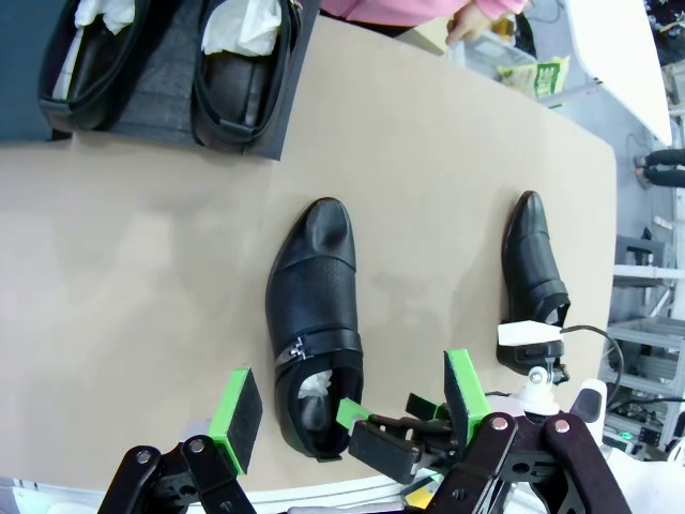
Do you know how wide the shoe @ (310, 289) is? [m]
around 0.090 m
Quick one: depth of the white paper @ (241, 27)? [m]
around 0.242 m
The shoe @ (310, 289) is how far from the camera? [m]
around 0.386 m
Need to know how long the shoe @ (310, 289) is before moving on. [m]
around 0.260 m
